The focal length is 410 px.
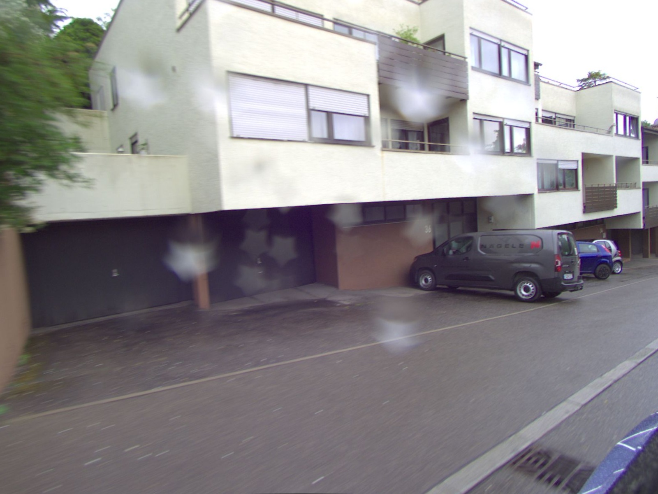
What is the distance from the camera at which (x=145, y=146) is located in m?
11.6

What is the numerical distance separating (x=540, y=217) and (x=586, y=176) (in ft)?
29.1

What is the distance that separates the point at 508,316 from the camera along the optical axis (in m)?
8.23

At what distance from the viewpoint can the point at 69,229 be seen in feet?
28.5

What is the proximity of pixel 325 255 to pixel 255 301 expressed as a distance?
2826 millimetres

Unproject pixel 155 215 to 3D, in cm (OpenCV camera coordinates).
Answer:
(-385, -68, 881)

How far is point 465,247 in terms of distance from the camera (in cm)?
1369

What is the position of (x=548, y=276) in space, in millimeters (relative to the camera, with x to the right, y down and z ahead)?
(5427, 713, 10497)

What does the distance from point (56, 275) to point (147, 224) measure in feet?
7.25

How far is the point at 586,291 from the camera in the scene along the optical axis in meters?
12.9

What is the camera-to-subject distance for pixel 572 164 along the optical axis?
18482 millimetres

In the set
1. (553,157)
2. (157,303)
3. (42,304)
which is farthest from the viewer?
(553,157)

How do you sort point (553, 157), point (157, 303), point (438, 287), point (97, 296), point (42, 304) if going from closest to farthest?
1. point (42, 304)
2. point (97, 296)
3. point (157, 303)
4. point (438, 287)
5. point (553, 157)

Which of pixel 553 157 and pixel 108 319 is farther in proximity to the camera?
pixel 553 157

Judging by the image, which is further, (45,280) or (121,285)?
(121,285)

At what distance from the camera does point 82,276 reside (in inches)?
348

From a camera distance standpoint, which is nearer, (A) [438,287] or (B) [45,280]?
(B) [45,280]

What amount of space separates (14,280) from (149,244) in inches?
150

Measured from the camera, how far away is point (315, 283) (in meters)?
13.0

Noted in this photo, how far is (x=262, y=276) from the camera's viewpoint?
1178 centimetres

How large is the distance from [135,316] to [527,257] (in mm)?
9678

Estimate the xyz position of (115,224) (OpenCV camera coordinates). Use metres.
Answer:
(-5.01, -0.51, 9.28)

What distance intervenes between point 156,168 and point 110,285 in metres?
2.84
